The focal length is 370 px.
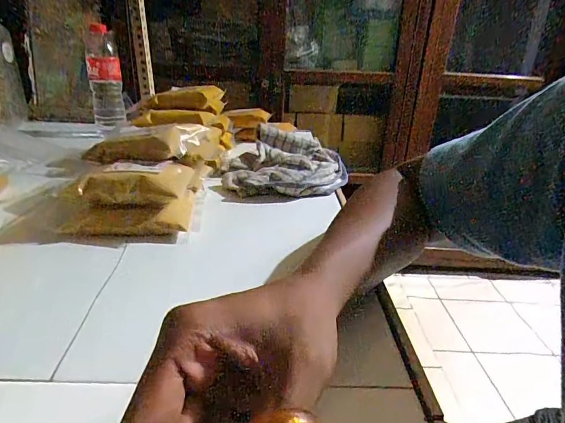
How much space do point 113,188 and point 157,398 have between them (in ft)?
0.986

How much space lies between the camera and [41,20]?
0.945 meters

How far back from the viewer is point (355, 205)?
35.6cm

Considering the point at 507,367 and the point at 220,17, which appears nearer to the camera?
the point at 220,17

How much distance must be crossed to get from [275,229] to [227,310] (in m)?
0.355

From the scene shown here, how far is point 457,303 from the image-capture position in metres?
1.491

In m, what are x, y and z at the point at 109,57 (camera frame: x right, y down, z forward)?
(-0.352, -0.314, 0.752)

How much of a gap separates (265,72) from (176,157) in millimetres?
540

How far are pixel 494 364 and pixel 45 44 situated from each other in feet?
5.531

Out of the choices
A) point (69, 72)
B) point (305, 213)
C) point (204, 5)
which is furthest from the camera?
point (69, 72)

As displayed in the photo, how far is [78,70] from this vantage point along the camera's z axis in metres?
1.053

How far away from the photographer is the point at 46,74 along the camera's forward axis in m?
1.061

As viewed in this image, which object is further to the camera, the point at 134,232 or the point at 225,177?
the point at 225,177

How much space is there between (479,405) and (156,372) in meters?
1.378

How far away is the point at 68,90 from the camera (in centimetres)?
109.8

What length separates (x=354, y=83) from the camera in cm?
130.5

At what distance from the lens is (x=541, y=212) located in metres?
0.334

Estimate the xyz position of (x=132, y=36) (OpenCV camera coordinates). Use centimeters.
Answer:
(-34.4, -40.0, 84.6)

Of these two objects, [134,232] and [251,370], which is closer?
[251,370]

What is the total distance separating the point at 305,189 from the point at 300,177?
0.84 inches

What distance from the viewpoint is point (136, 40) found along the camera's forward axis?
33.49 inches

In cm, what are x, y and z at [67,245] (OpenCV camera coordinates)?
(-22.5, 3.6, 38.7)

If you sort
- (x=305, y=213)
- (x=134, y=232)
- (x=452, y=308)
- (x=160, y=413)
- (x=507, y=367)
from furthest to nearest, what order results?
(x=452, y=308), (x=507, y=367), (x=305, y=213), (x=134, y=232), (x=160, y=413)
